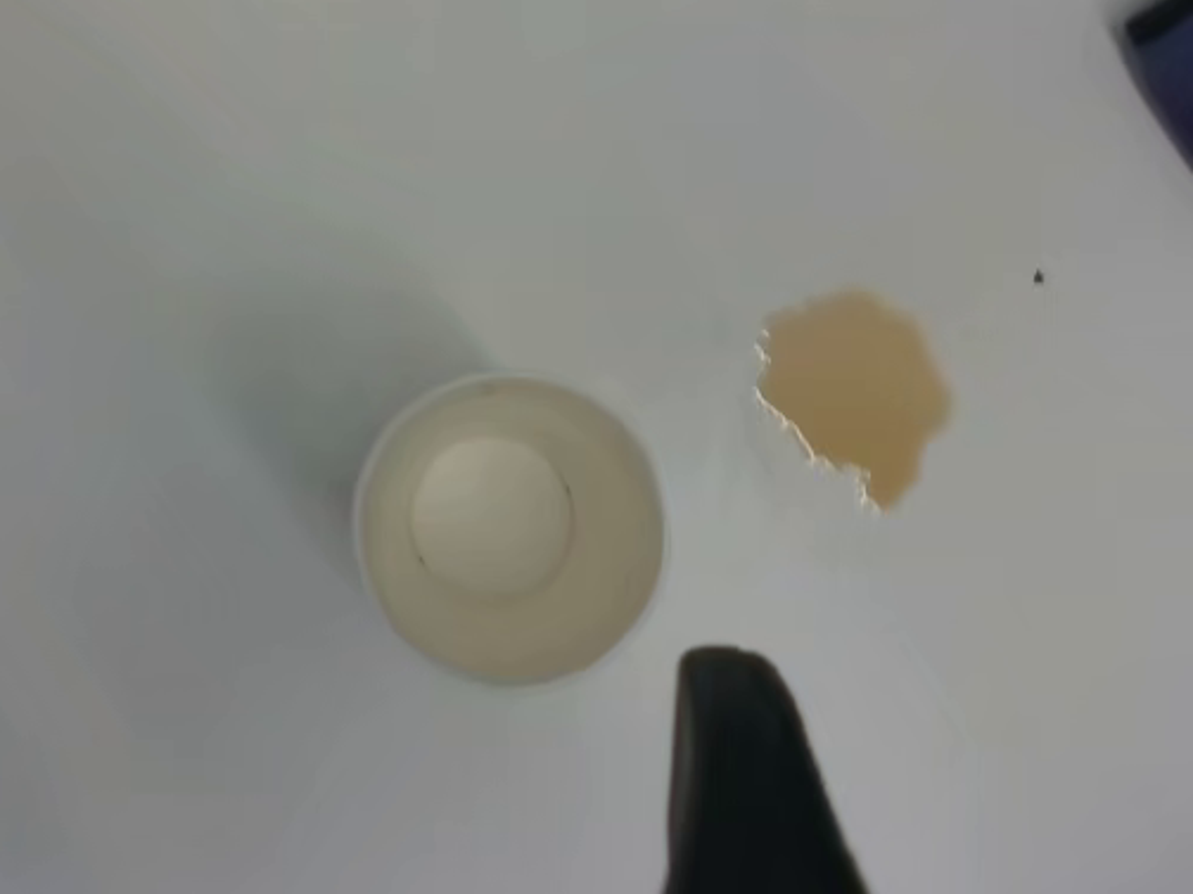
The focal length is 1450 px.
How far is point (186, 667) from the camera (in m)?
0.509
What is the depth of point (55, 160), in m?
0.509
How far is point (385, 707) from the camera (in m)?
0.510
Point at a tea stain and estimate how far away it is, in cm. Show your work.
Location: (852, 380)
Endpoints: (784, 311), (923, 450)
Apparent size = √((923 - 784)² + (450 - 311)²) = 197 px
True size ≈ 7.0 cm
Depth = focal length × true size / apparent size = 1450 × 7.0 / 197 = 51.5 cm
